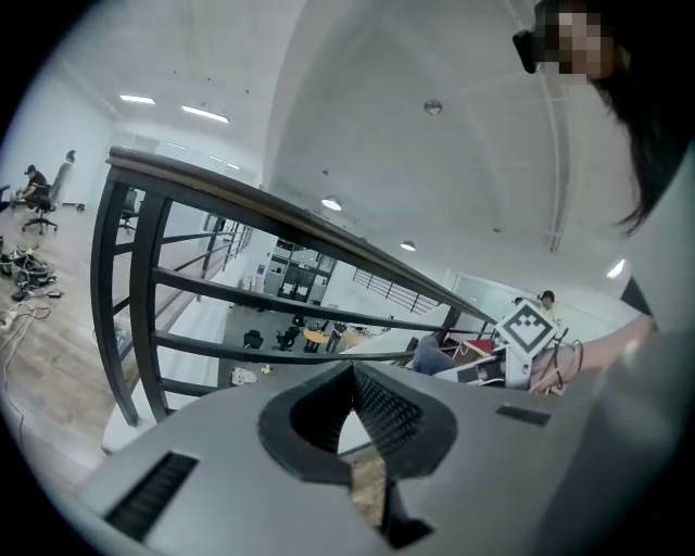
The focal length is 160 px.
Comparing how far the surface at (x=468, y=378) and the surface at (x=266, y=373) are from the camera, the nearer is the surface at (x=468, y=378).
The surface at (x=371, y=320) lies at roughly 65 cm from the camera.
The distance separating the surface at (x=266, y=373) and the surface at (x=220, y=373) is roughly 109 cm.
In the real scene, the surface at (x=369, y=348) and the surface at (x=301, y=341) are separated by 451 cm, point to point.
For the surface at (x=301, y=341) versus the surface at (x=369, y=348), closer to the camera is the surface at (x=369, y=348).
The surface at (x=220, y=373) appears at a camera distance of 289 cm.
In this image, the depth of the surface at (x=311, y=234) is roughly 42 cm.
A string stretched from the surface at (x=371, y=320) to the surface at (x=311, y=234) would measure 41 cm.
